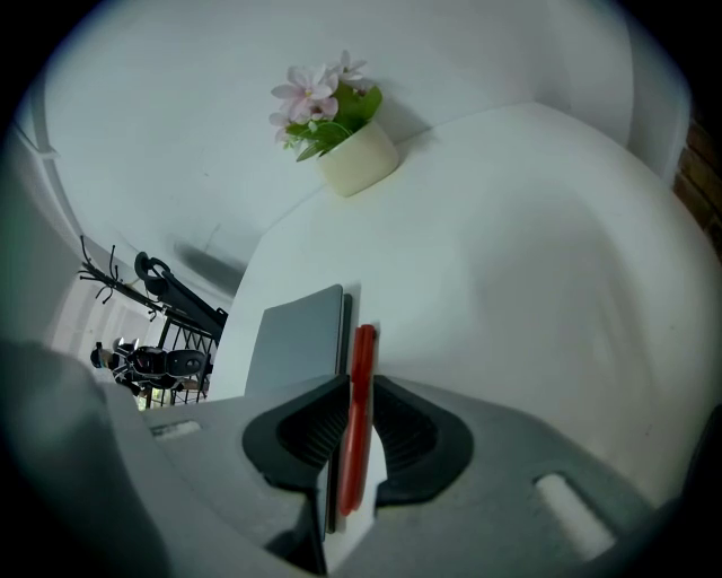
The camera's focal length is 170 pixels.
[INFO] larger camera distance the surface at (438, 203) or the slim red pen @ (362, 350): The surface at (438, 203)
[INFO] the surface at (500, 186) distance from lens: 12.5 cm
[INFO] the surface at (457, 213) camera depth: 14.1 cm
